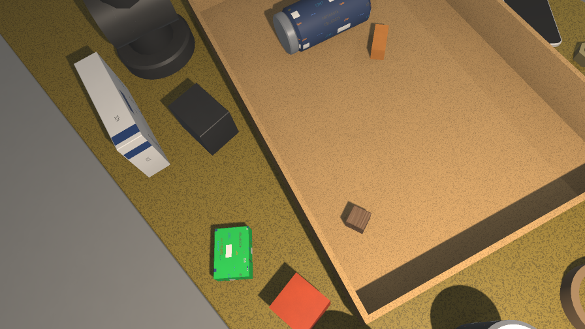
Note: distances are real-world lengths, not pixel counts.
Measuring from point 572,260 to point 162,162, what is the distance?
0.56m

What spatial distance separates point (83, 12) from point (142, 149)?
40.6cm

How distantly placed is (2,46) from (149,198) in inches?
61.08

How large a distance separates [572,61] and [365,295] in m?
0.48

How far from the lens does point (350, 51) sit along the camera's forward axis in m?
0.64

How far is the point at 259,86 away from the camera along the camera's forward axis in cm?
62.8

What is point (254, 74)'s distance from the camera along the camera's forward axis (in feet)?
2.10

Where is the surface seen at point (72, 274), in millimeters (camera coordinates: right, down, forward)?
(-675, 338, 1184)

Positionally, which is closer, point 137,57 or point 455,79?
point 455,79

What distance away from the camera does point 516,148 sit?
540 millimetres

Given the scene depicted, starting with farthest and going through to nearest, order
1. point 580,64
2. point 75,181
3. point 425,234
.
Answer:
point 75,181 → point 580,64 → point 425,234

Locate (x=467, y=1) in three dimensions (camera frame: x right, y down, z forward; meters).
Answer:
(0.279, -0.260, 0.614)

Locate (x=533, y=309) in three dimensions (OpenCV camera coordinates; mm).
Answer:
(287, 173, 460)

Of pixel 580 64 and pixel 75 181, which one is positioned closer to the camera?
pixel 580 64

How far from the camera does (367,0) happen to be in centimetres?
60.2

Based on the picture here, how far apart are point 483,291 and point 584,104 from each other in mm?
280

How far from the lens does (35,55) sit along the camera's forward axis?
2.339 ft

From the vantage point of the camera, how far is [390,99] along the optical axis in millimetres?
593

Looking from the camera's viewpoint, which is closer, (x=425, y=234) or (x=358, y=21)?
(x=425, y=234)

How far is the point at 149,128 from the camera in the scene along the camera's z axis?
618 millimetres

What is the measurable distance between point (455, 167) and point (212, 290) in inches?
14.63

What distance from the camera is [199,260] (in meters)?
0.53

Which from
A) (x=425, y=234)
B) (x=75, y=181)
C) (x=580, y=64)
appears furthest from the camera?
(x=75, y=181)
